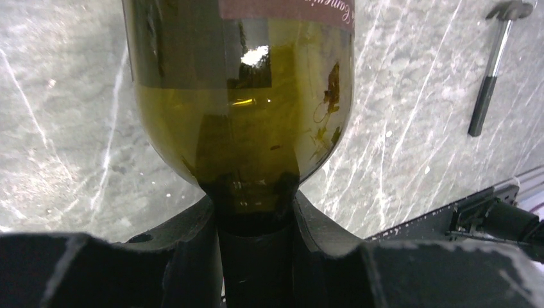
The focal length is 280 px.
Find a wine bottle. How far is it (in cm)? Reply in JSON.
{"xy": [242, 62], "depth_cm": 6.9}
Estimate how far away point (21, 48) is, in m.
0.14
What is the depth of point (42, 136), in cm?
15.9
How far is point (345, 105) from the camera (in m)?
0.09
